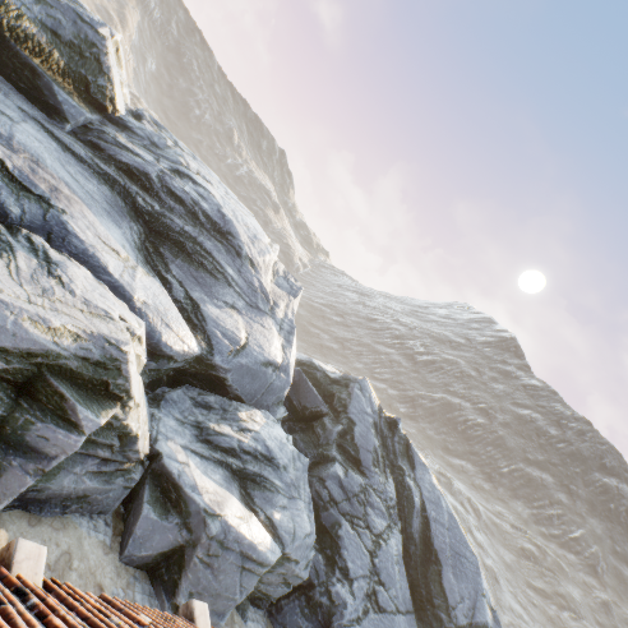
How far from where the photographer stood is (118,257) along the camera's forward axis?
11.8 meters

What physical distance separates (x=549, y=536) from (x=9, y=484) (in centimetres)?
8543

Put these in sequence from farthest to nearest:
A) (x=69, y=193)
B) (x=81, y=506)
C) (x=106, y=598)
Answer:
(x=69, y=193) > (x=81, y=506) > (x=106, y=598)

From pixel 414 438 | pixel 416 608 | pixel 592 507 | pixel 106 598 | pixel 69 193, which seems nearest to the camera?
pixel 106 598

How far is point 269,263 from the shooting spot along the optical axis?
2058cm

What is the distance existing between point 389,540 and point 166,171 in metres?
17.7

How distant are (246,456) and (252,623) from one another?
16.0ft

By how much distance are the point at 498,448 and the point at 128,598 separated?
8623 centimetres

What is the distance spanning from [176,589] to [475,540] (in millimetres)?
49990

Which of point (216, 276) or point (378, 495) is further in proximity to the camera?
point (378, 495)

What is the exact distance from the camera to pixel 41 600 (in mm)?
3607

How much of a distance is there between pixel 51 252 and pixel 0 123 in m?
5.40

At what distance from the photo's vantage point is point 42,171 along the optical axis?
10.8 meters

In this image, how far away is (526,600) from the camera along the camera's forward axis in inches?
2016

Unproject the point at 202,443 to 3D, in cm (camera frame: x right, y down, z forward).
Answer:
(-346, 393, 1254)

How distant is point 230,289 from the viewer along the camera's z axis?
16.7 meters

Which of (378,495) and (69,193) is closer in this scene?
(69,193)

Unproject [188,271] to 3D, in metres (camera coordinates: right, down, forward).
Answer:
(-4.92, -1.69, 15.44)

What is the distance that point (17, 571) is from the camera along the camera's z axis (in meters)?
3.97

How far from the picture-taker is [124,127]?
1754 cm

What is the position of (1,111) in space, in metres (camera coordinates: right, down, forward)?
(-9.48, -6.14, 11.42)

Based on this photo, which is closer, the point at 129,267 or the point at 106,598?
the point at 106,598

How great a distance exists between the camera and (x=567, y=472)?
85.0m
